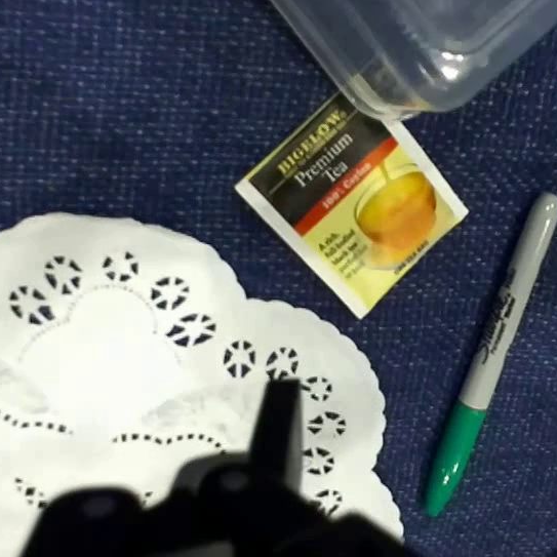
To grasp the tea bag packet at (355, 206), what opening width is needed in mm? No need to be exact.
61
